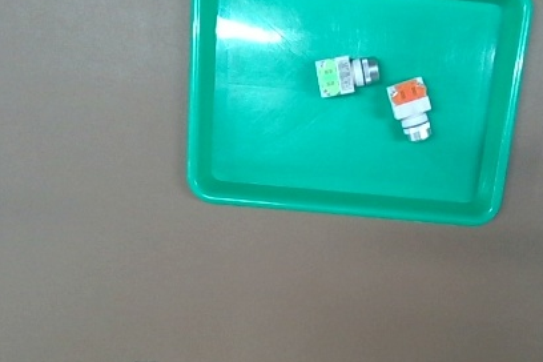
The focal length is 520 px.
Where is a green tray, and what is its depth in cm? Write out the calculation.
Position in the image: (273, 144)
Opposite edges: (192, 73), (515, 106)
Size in the image = √((515 − 192)² + (106 − 73)²) = 325 px
Real size ≈ 33.4 cm
Depth = focal length × real size ÷ size in the image = 520 × 33.4 ÷ 325 = 53.4 cm
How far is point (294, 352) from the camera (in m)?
0.620
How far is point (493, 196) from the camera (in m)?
0.554
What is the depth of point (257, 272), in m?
0.595
